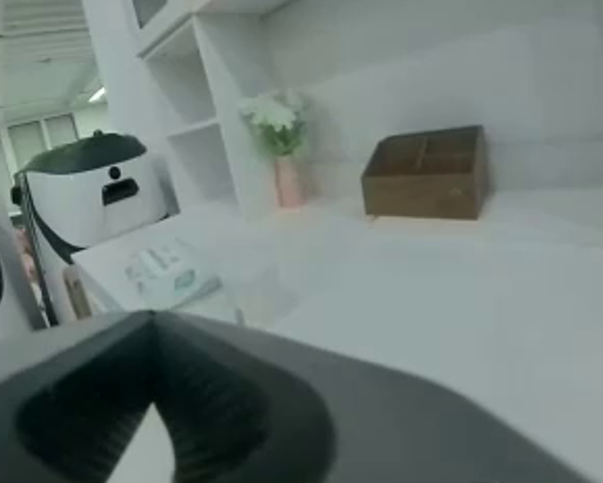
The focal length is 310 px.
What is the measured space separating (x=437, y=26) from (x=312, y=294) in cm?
53.5

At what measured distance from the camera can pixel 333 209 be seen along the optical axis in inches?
28.14

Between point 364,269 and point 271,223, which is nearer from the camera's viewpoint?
point 364,269

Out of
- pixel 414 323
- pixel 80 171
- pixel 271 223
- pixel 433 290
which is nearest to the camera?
pixel 414 323

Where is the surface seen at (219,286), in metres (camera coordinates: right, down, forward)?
(-0.115, 0.068, 0.461)

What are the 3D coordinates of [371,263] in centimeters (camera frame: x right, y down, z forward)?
(9.8, 3.1, 48.1)

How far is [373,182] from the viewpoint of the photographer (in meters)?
0.584

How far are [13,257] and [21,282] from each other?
15.3 centimetres

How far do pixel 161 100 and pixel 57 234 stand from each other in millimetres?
658

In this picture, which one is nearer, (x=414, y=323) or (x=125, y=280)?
(x=414, y=323)

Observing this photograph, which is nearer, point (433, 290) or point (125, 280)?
point (433, 290)

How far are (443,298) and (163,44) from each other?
795 mm

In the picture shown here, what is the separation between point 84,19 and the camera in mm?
2044

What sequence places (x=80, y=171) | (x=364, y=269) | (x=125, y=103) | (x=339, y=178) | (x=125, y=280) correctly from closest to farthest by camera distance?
1. (x=364, y=269)
2. (x=125, y=280)
3. (x=339, y=178)
4. (x=80, y=171)
5. (x=125, y=103)

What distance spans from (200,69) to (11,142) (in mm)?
4183

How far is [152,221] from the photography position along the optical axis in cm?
117.5

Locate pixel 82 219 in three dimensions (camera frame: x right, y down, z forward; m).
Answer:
(-0.759, -0.047, 0.933)

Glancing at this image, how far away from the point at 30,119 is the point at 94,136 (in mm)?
3847

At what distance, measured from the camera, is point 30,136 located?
313.0 centimetres

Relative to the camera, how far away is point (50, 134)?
338.9 cm

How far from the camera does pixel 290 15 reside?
2.225 ft

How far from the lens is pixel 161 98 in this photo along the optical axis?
77.5 cm

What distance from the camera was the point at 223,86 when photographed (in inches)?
25.02
